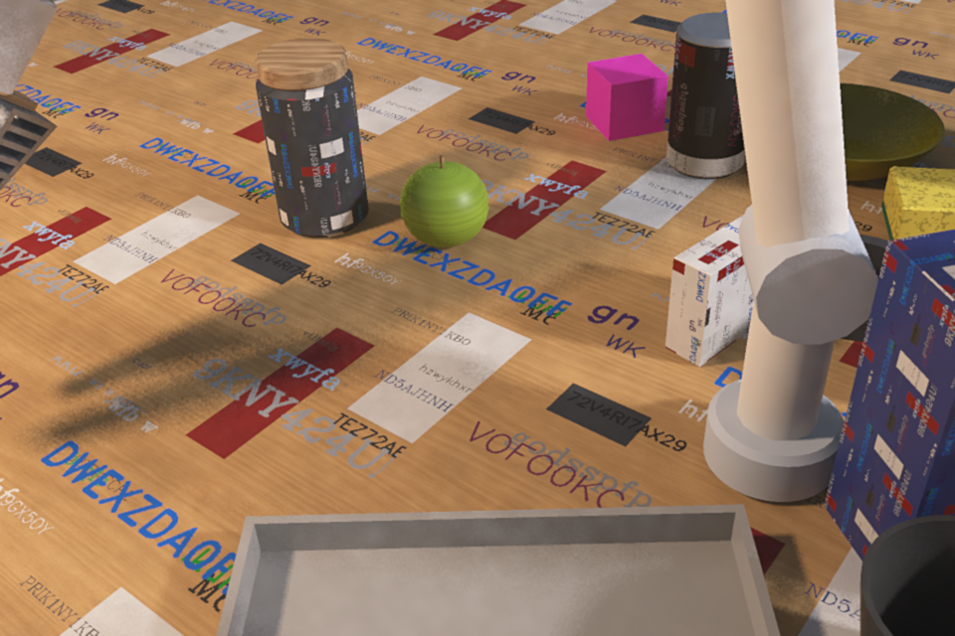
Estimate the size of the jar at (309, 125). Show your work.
Actual span ≈ 14.9 cm
Opposite edges: (299, 39), (323, 236)
Apparent span = sqrt((323 - 299)^2 + (236 - 39)^2) = 198 px
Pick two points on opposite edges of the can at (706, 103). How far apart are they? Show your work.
Actual span ≈ 13.2 cm
Opposite edges: (706, 13), (706, 178)
Apparent span = 178 - 13 = 165 px
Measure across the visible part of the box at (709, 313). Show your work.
Actual span ≈ 8.5 cm
Opposite edges: (706, 361), (717, 231)
Apparent span = sqrt((717 - 706)^2 + (361 - 231)^2) = 130 px
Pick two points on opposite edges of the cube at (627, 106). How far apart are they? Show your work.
Actual span ≈ 7.5 cm
Opposite edges: (627, 56), (627, 137)
Apparent span = 137 - 56 = 81 px
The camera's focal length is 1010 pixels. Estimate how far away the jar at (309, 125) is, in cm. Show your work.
Depth = focal length * actual span / apparent span = 1010 * 14.9 / 198 = 76.0 cm
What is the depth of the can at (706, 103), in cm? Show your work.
Depth = focal length * actual span / apparent span = 1010 * 13.2 / 165 = 80.8 cm
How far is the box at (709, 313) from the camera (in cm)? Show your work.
Depth = focal length * actual span / apparent span = 1010 * 8.5 / 130 = 66.0 cm
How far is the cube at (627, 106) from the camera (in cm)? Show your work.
Depth = focal length * actual span / apparent span = 1010 * 7.5 / 81 = 93.5 cm
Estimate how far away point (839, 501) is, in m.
0.538
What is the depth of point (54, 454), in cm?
61.4
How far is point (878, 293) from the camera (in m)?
0.467
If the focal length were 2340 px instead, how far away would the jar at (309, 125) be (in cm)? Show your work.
Depth = focal length * actual span / apparent span = 2340 * 14.9 / 198 = 176.1 cm
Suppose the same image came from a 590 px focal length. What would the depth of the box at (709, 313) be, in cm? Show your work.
Depth = focal length * actual span / apparent span = 590 * 8.5 / 130 = 38.6 cm
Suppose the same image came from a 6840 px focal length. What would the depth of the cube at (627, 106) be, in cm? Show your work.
Depth = focal length * actual span / apparent span = 6840 * 7.5 / 81 = 633.3 cm
